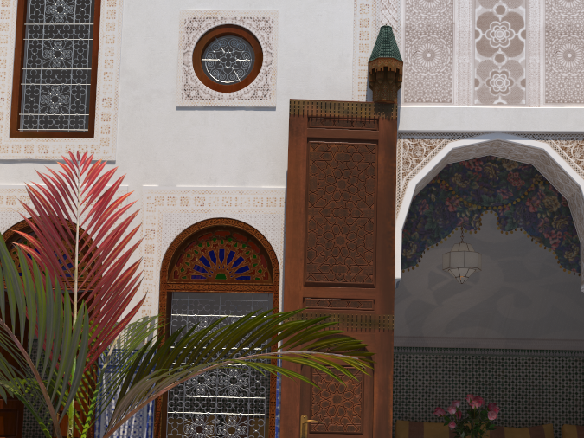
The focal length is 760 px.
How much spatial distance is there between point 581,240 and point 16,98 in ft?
10.6

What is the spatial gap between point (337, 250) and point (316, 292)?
0.81 ft

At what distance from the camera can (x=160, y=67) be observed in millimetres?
4390

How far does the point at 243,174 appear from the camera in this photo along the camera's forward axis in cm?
420

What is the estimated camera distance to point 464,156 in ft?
14.1

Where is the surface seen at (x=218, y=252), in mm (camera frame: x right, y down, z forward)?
(-395, 184, 4129)

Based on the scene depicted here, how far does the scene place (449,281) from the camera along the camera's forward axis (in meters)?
6.25

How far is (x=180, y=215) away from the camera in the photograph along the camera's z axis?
4.17m

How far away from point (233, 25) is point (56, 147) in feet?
3.87

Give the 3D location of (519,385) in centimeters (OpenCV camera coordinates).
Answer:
(186, 135, 599)

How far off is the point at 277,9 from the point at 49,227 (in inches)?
73.4

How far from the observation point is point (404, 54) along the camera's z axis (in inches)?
168

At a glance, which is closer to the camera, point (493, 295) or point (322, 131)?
point (322, 131)

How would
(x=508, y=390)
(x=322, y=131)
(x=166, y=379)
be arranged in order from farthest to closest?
(x=508, y=390), (x=322, y=131), (x=166, y=379)

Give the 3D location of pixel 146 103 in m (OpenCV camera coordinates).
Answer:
(-0.79, -0.62, 4.35)

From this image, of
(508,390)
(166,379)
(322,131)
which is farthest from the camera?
(508,390)

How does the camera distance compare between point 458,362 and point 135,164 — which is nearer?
point 135,164

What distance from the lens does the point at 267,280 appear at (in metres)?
4.07

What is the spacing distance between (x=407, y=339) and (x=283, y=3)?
2.96 m

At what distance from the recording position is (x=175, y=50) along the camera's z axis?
14.5ft

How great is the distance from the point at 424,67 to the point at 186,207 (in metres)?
1.49

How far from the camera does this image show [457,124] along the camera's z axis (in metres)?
4.14

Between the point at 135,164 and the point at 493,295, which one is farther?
the point at 493,295
